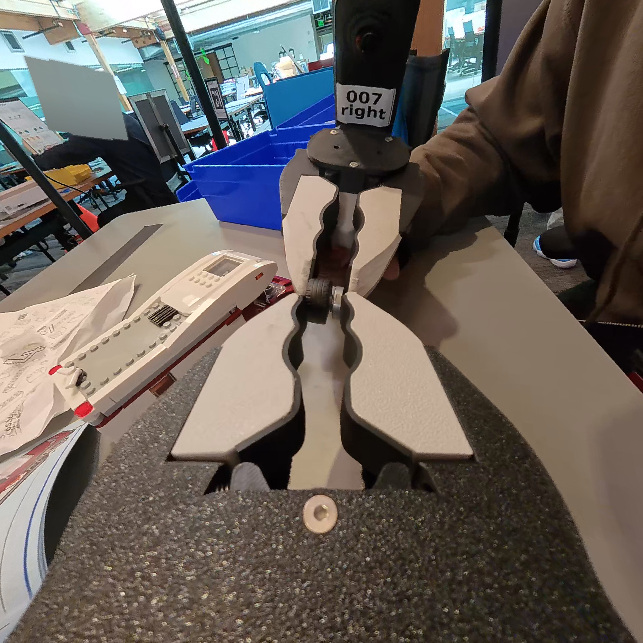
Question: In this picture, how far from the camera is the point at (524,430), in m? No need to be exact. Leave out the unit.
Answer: 0.18

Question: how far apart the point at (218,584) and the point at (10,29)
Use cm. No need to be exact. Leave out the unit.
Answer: 823

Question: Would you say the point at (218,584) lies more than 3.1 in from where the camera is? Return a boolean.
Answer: false

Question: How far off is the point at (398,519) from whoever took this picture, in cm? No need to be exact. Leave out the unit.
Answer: 5

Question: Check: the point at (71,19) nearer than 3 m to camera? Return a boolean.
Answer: false

